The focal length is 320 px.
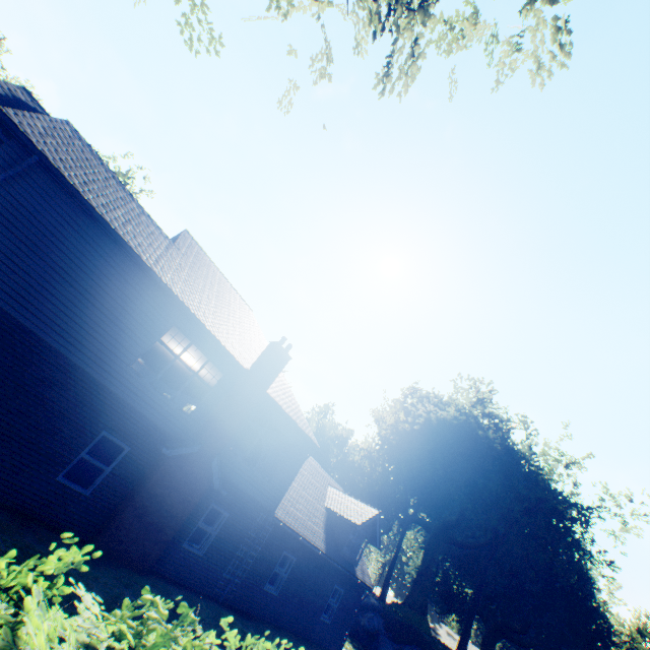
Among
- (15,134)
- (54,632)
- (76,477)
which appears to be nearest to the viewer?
(54,632)

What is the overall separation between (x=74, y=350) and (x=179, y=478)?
17.2ft

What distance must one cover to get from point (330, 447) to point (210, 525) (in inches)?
2236

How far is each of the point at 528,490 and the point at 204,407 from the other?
32.6m

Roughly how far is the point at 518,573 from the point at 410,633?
84.8 ft

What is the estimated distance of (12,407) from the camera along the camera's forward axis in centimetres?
845

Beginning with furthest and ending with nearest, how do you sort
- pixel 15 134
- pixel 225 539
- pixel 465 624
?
pixel 465 624, pixel 225 539, pixel 15 134

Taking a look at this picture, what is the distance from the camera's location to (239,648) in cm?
1014

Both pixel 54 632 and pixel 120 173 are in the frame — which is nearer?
pixel 54 632

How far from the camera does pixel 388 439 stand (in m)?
49.5

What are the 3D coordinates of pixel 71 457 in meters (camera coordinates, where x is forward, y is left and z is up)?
(9.33, 7.27, -3.80)

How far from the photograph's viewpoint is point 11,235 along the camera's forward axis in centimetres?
838

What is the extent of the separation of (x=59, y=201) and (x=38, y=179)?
654mm

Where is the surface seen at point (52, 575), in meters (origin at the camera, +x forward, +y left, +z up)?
(7.12, 5.98, -5.49)

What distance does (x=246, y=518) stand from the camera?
44.2ft

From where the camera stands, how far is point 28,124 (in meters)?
8.74

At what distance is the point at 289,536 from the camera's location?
15.2m

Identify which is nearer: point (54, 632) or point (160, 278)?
point (54, 632)

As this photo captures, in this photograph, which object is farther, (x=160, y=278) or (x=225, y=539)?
(x=225, y=539)

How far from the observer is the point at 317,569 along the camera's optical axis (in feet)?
54.0

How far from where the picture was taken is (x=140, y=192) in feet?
102

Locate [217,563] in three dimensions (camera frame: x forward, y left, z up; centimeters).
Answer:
(1260, 415, -923)

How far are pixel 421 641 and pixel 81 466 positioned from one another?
101 feet
